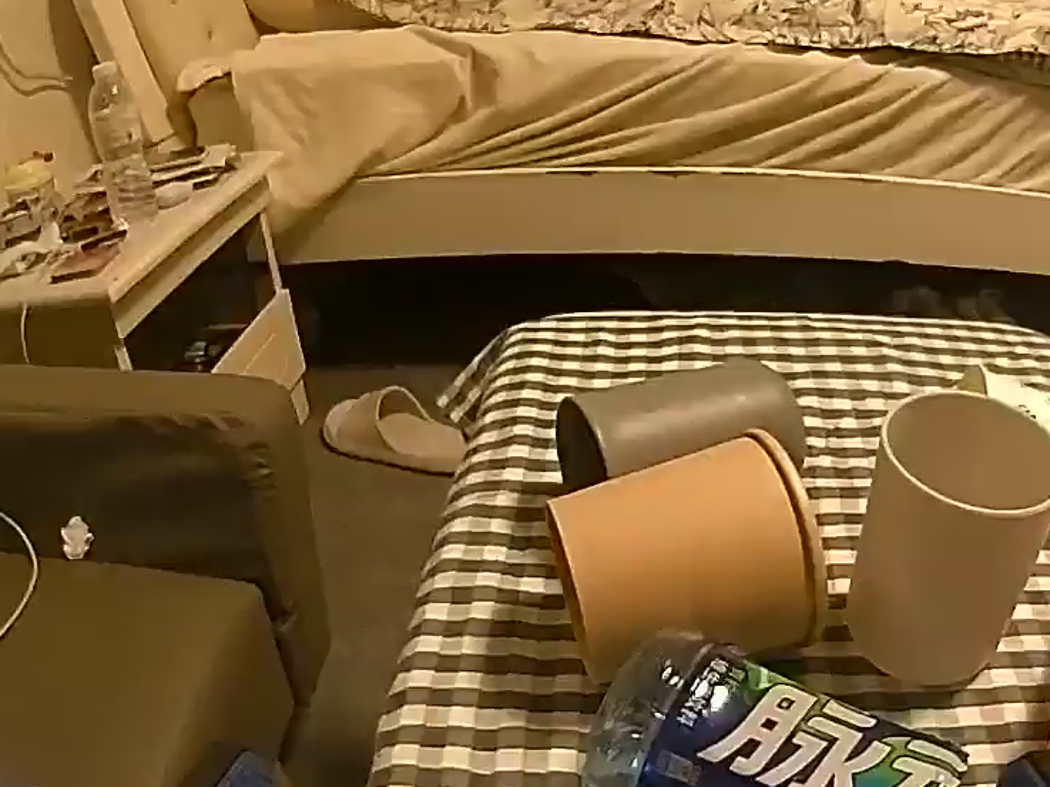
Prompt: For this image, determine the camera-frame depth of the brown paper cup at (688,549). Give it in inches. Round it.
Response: Close to 12 in.

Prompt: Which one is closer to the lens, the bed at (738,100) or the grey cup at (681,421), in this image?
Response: It looks like the grey cup is nearer.

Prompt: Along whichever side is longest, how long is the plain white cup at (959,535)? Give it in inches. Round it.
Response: I'd say 5 in.

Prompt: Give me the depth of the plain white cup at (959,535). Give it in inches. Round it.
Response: 11 in from the camera.

